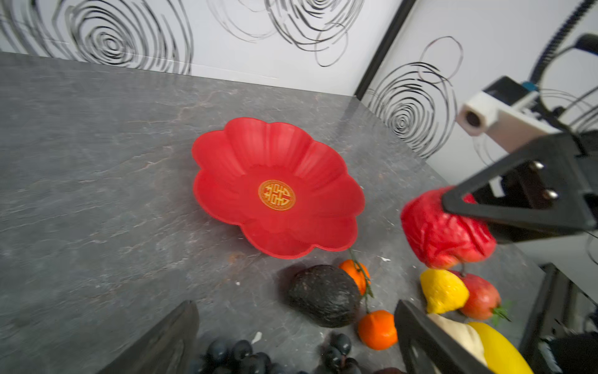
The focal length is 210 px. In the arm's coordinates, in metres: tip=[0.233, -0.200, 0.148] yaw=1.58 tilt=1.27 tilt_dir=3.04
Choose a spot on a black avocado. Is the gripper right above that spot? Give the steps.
Black avocado: at (322, 294)
Spot straight below the gripper: (253, 353)
Offset right in the image ≈ 0.063 m
Offset up in the image ≈ 0.048 m
Image right, in the arm's axes = (cos(yaw), sin(yaw)) = (cos(1.58), sin(1.58)) = (-0.009, 1.000)
Image up, in the arm's axes = (-sin(yaw), cos(yaw)) = (-1.000, -0.009)
Move = offset right × image right + offset up × image up = 0.063 × (-0.009, 1.000) + 0.048 × (-1.000, -0.009) = (-0.049, 0.063) m
New position = tip + move = (0.233, -0.200) + (-0.049, 0.063) = (0.184, -0.137) m
Distance to move = √((-0.049)² + 0.063²) = 0.080 m
Lined up (within 0.02 m)? 0.080 ≥ 0.02, so no
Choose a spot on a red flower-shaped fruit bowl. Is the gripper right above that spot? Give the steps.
Red flower-shaped fruit bowl: at (275, 183)
Spot straight below the gripper: (253, 353)
Offset right in the image ≈ 0.016 m
Offset up in the image ≈ 0.226 m
Image right, in the arm's axes = (cos(yaw), sin(yaw)) = (cos(1.58), sin(1.58)) = (-0.009, 1.000)
Image up, in the arm's axes = (-sin(yaw), cos(yaw)) = (-1.000, -0.009)
Move = offset right × image right + offset up × image up = 0.016 × (-0.009, 1.000) + 0.226 × (-1.000, -0.009) = (-0.226, 0.014) m
New position = tip + move = (0.233, -0.200) + (-0.226, 0.014) = (0.007, -0.186) m
Distance to move = √((-0.226)² + 0.014²) = 0.226 m
Lined up (within 0.02 m)? 0.226 ≥ 0.02, so no
